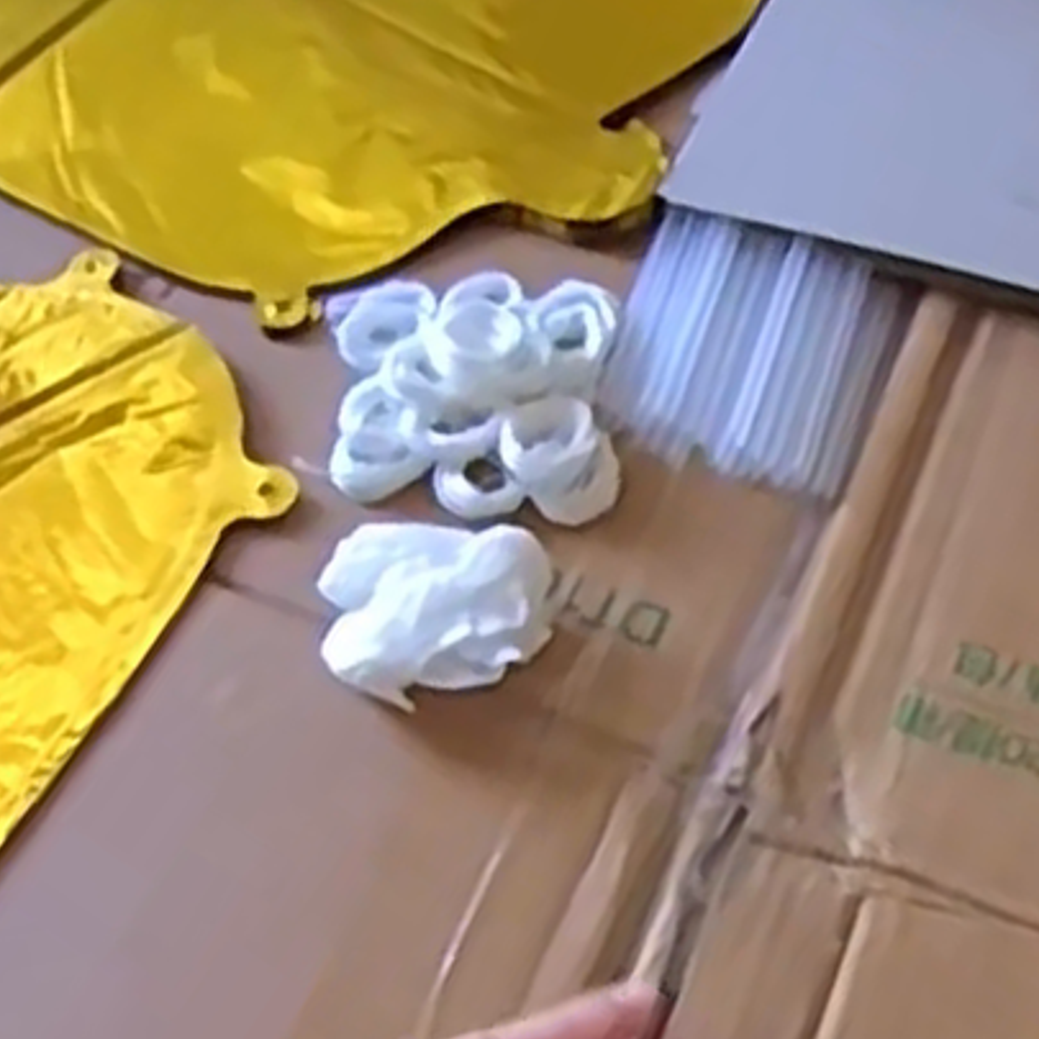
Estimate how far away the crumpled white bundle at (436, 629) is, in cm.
41.9
